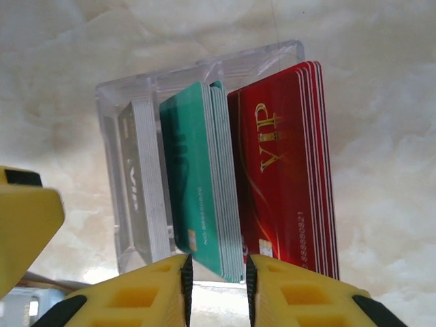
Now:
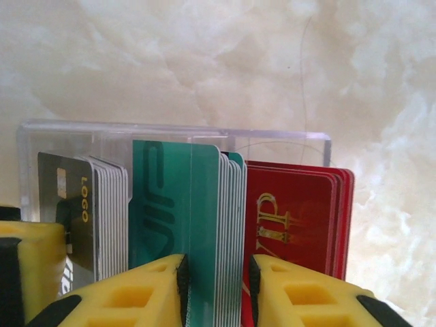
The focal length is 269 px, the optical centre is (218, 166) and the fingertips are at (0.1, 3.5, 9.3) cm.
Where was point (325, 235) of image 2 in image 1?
[301, 122]
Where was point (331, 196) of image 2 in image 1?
[300, 87]
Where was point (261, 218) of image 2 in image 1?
[259, 126]
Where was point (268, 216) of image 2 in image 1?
[263, 123]
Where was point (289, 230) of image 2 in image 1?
[277, 128]
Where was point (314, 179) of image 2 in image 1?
[286, 78]
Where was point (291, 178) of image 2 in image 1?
[271, 83]
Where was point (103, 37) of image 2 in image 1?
[149, 32]
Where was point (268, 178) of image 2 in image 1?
[258, 91]
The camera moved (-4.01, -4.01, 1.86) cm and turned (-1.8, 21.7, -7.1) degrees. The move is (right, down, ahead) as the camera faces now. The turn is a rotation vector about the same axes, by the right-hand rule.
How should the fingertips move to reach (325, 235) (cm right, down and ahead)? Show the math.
Same point in image 1: (301, 122)
Lens distortion: small
With the camera's turn undone = (301, 122) rotated by (1.8, -21.7, 7.1) degrees = (202, 119)
Disparity in x = 202 - 325 = -123 px
Pixels from centre = 202 - 218 = -16 px
Depth = (focal length × move right - pixels from centre × move ahead) / disparity = (269 × (-4.01) - (-16) × 1.86) / (-123) = (-1078.69 - (-29.76)) / (-123) = -1048.93 / (-123) = 8.5 cm
Right of the camera = (x - centre x) × depth / focal length = (325 - 218) × 8.5 / 269 = 3.4 cm
Down from the camera = (y - centre y) × depth / focal length = (235 - 166) × 8.5 / 269 = 2.2 cm
From the fingertips = (right, down, depth) - fingertips = (3.4, 2.2, 8.5) - (0.1, 3.5, 9.3) = (3.3, -1.3, -0.8) cm
Between the fingers? maybe
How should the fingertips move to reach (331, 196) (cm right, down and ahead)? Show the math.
Same point in image 1: (300, 87)
Lens distortion: small
With the camera's turn undone = (300, 87) rotated by (1.8, -21.7, 7.1) degrees = (205, 86)
Disparity in x = 205 - 331 = -126 px
Pixels from centre = 205 - 218 = -13 px
Depth = (focal length × move right - pixels from centre × move ahead) / disparity = (269 × (-4.01) - (-13) × 1.86) / (-126) = (-1078.69 - (-24.18)) / (-126) = -1054.51 / (-126) = 8.4 cm
Right of the camera = (x - centre x) × depth / focal length = (331 - 218) × 8.4 / 269 = 3.5 cm
Down from the camera = (y - centre y) × depth / focal length = (196 - 166) × 8.4 / 269 = 0.9 cm
From the fingertips = (right, down, depth) - fingertips = (3.5, 0.9, 8.4) - (0.1, 3.5, 9.3) = (3.4, -2.6, -0.9) cm
Between the fingers? no
